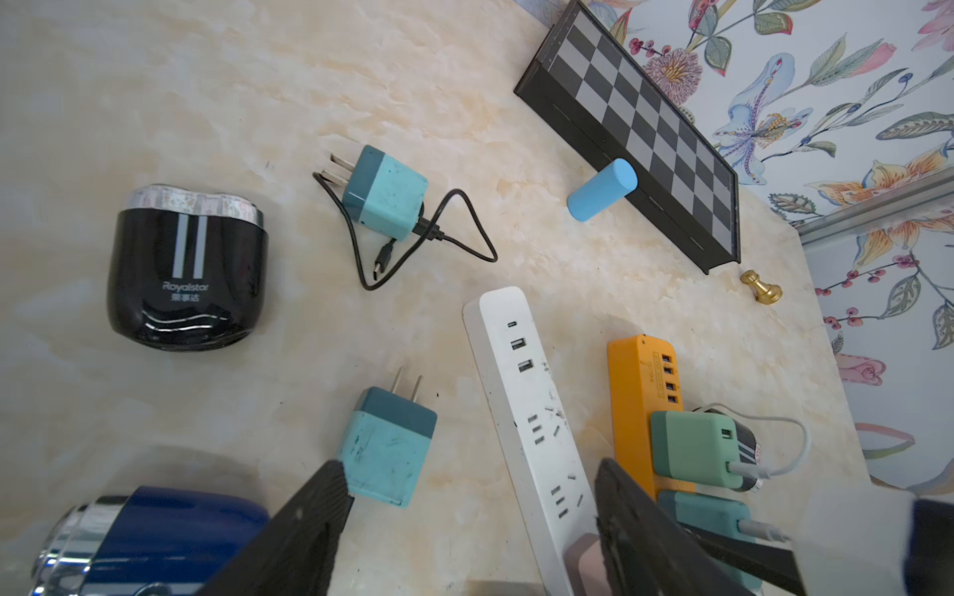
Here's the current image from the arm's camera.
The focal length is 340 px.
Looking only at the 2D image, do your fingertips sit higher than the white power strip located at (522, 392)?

No.

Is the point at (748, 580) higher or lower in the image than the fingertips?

Lower.

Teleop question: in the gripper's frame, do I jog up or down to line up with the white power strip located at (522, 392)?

Down.

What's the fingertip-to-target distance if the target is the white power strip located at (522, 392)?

123 millimetres.

